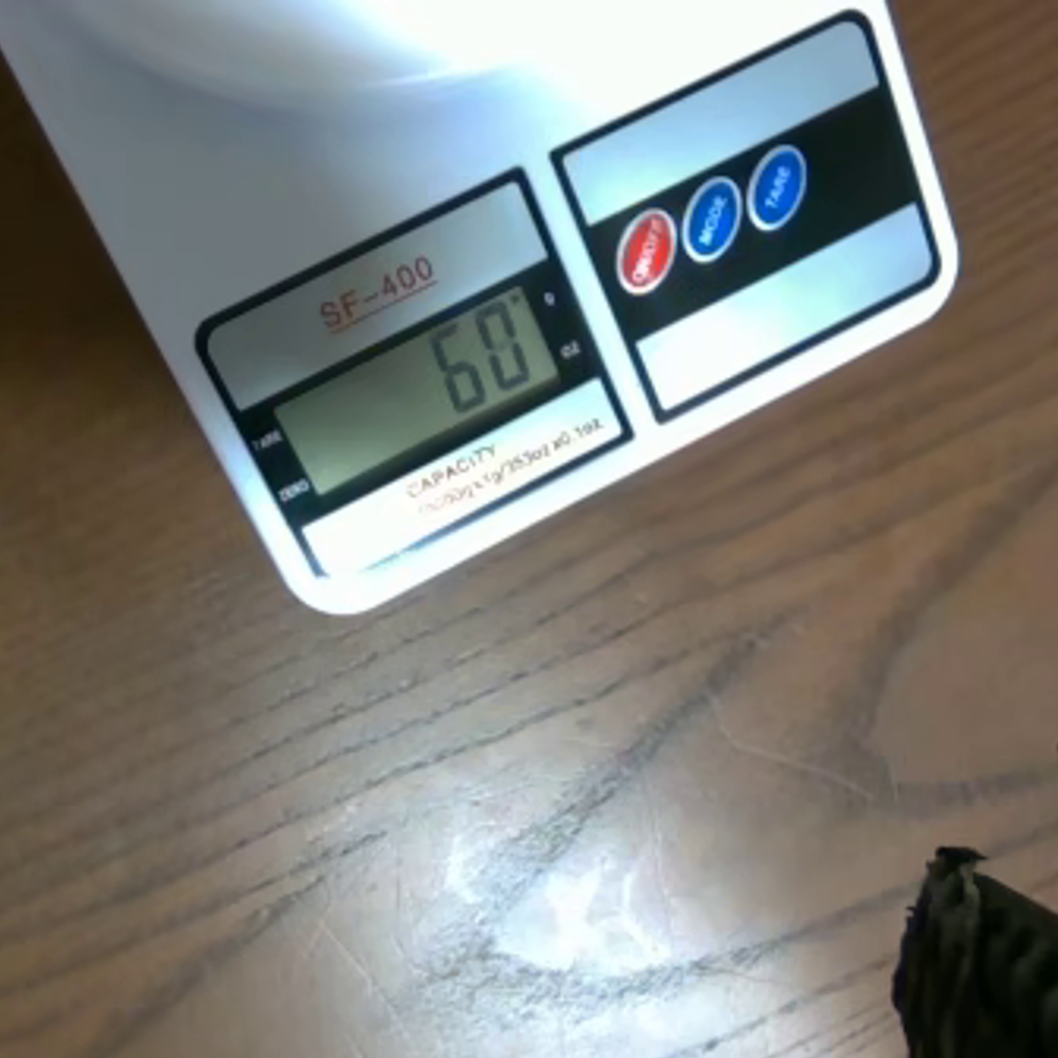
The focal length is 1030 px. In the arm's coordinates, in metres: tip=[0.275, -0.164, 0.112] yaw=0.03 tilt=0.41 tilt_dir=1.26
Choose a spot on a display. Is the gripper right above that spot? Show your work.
Display: at (467, 373)
Where the gripper would land: (348, 688)
Gap right in the picture ≈ 0.021 m
Gap up in the picture ≈ 0.063 m
Picture right, in the arm's axes = (cos(yaw), sin(yaw)) = (cos(0.03), sin(0.03)) = (1.000, 0.030)
Picture up, in the arm's axes = (-sin(yaw), cos(yaw)) = (-0.030, 1.000)
Move = gap right × picture right + gap up × picture up = 0.021 × (1.000, 0.030) + 0.063 × (-0.030, 1.000) = (0.019, 0.064) m
Goal = tip + move = (0.275, -0.164) + (0.019, 0.064) = (0.294, -0.100) m
Length of the move = √(0.019² + 0.064²) = 0.067 m
Lined up (within 0.02 m)? 0.067 ≥ 0.02, so no
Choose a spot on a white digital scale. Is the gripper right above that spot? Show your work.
White digital scale: at (508, 231)
Where the gripper would land: (348, 688)
Gap right in the picture ≈ 0.028 m
Gap up in the picture ≈ 0.088 m
Picture right, in the arm's axes = (cos(yaw), sin(yaw)) = (cos(0.03), sin(0.03)) = (1.000, 0.030)
Picture up, in the arm's axes = (-sin(yaw), cos(yaw)) = (-0.030, 1.000)
Move = gap right × picture right + gap up × picture up = 0.028 × (1.000, 0.030) + 0.088 × (-0.030, 1.000) = (0.025, 0.089) m
Goal = tip + move = (0.275, -0.164) + (0.025, 0.089) = (0.300, -0.075) m
Length of the move = √(0.025² + 0.089²) = 0.092 m
Lined up (within 0.02 m)? 0.092 ≥ 0.02, so no
